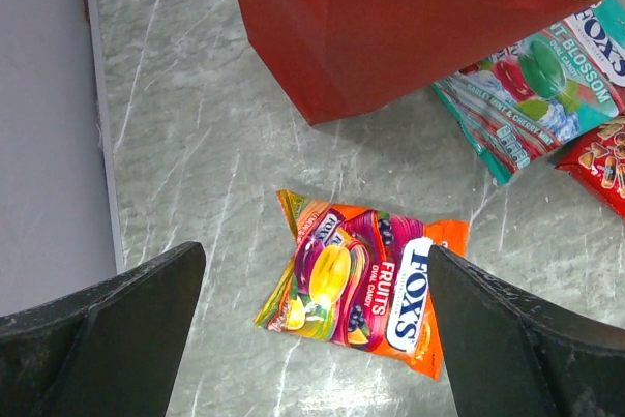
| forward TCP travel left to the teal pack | 21.6 centimetres |
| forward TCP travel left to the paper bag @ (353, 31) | 11.7 centimetres |
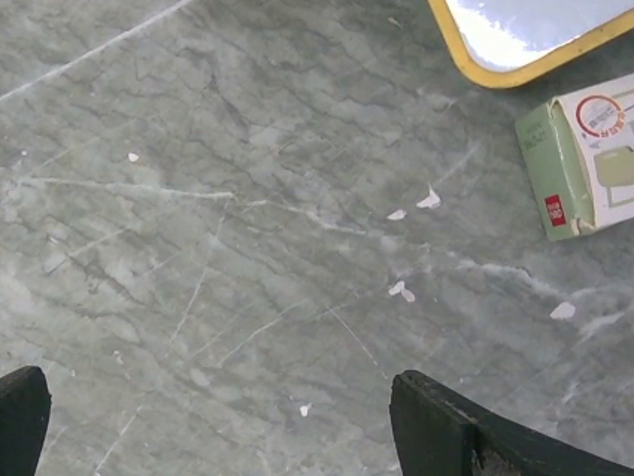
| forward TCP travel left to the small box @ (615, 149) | 10.4 centimetres |
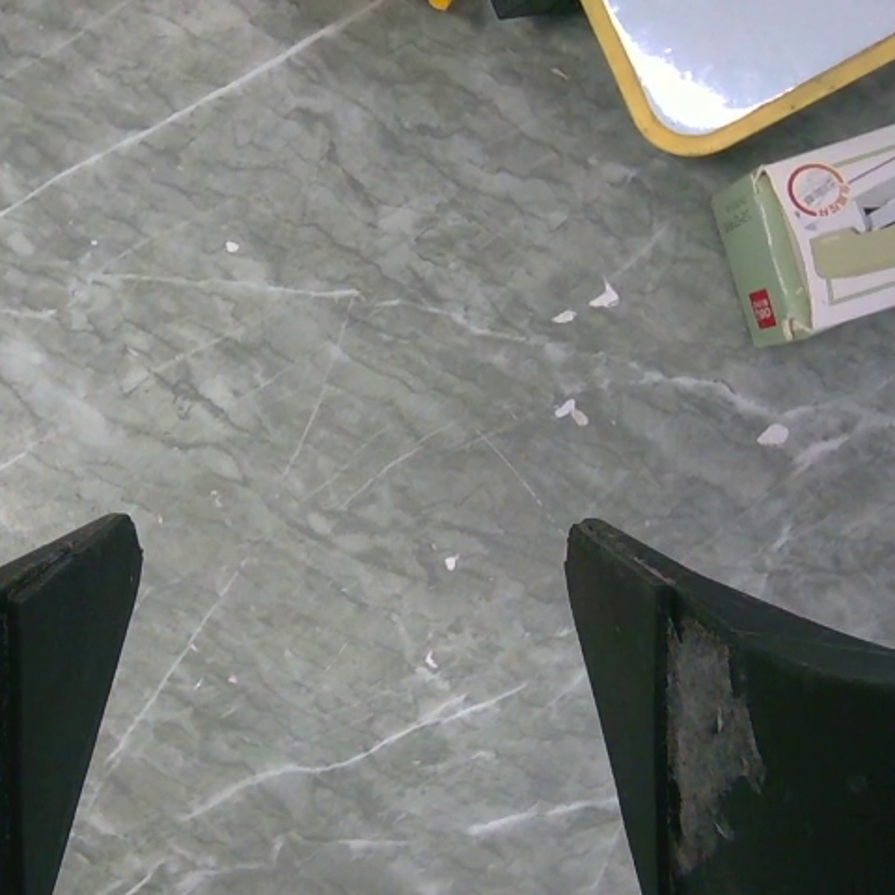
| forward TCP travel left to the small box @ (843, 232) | 10.5 centimetres |
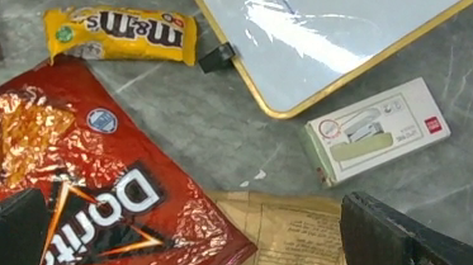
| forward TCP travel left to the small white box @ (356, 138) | 17.0 centimetres |
